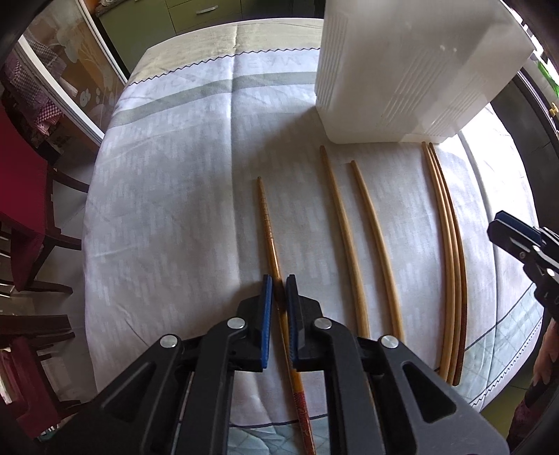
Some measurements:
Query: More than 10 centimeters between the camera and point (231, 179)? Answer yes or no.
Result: Yes.
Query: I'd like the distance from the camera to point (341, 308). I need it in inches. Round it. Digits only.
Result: 5
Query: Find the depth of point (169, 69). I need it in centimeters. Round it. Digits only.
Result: 18
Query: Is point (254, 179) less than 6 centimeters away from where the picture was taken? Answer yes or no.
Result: No.
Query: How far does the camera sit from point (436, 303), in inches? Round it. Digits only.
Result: 5
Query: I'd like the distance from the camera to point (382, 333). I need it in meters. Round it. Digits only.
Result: 0.12
